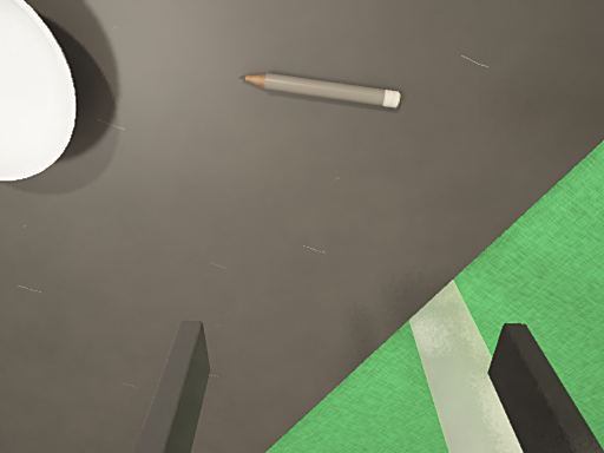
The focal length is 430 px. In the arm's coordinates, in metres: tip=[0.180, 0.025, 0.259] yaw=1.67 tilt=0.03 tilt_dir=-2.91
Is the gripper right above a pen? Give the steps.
Pen: at (325, 89)
Going straight down, the gripper lands at: (323, 116)
Offset right in the image ≈ 0.001 m
Offset up in the image ≈ 0.018 m
Image right, in the arm's axes = (cos(yaw), sin(yaw)) = (cos(1.67), sin(1.67)) = (-0.099, 0.995)
Image up, in the arm's axes = (-sin(yaw), cos(yaw)) = (-0.995, -0.099)
Move = offset right × image right + offset up × image up = 0.001 × (-0.099, 0.995) + 0.018 × (-0.995, -0.099) = (-0.018, -0.001) m
Goal = tip + move = (0.180, 0.025) + (-0.018, -0.001) = (0.162, 0.024) m
Distance to move = √((-0.018)² + (-0.001)²) = 0.018 m
Lined up (within 0.02 m)? 0.018 < 0.02, so yes
